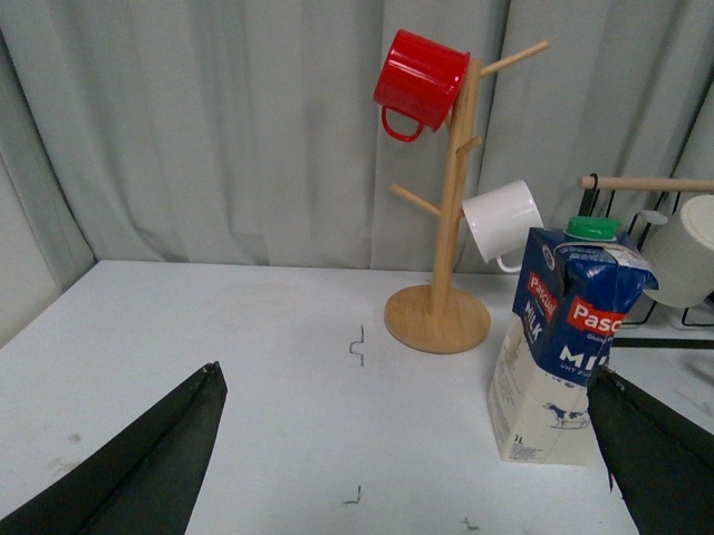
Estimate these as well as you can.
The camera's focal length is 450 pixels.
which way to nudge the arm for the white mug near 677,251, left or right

Right!

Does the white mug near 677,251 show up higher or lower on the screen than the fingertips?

The white mug near 677,251 is higher in the 2D image.

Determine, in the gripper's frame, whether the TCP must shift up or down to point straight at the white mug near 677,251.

Shift down.

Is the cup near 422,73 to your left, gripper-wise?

no

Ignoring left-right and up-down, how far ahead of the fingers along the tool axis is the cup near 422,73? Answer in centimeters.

32.5 centimeters forward.

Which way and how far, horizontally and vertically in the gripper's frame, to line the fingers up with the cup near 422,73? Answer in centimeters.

The gripper should go 4.6 centimeters right and 3.0 centimeters up.

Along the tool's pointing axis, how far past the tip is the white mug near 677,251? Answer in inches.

Roughly 12.0 inches ahead of the tips.

